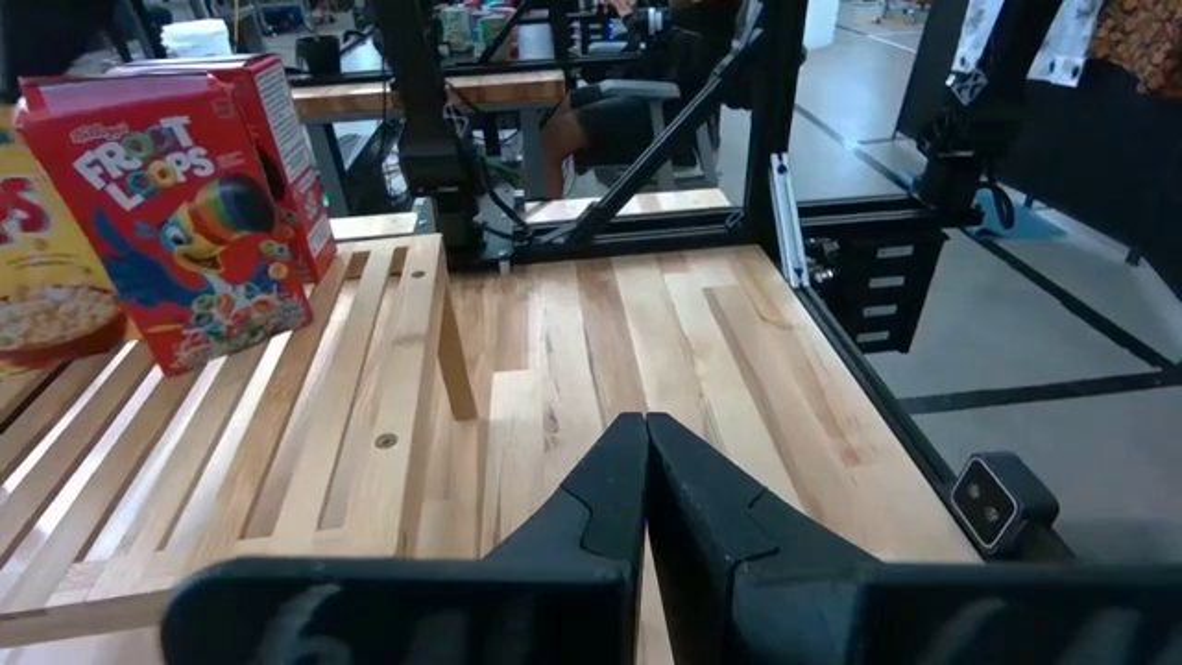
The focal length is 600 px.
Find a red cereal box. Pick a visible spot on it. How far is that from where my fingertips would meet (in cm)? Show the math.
Where the fingertips would meet: pixel (650, 442), depth ≈ 11.0 cm
Red cereal box: pixel (141, 145), depth ≈ 24.0 cm
Ahead = object depth − fingertip depth = 24.0 − 11.0 = 13.0 cm
Right of the fingertips ≈ -19.4 cm
Down from the fingertips ≈ -9.7 cm
Distance = √(ahead² + right² + down²) = √(13.0² + (-19.4)² + (-9.7)²) = 25.3 cm
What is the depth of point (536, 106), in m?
1.641
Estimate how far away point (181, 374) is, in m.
0.287
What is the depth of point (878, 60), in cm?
497.2
